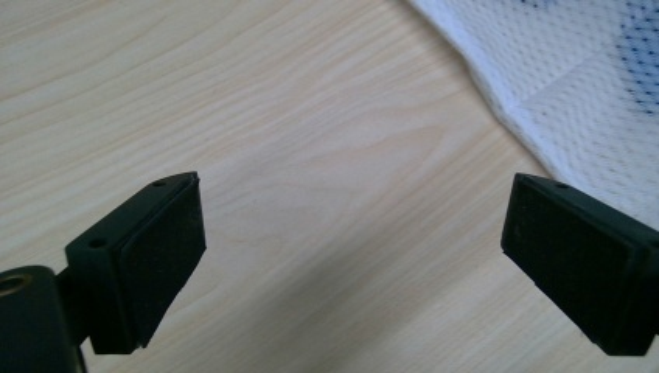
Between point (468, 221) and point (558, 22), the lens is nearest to point (468, 221).
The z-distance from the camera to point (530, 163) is 16.8 cm.
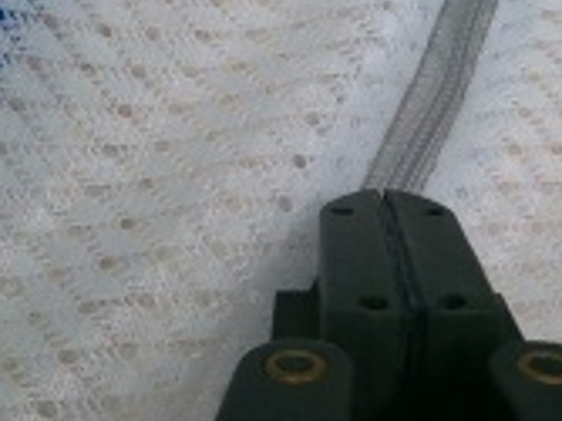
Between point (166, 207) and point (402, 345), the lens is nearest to point (402, 345).
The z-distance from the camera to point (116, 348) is 10.3 cm.
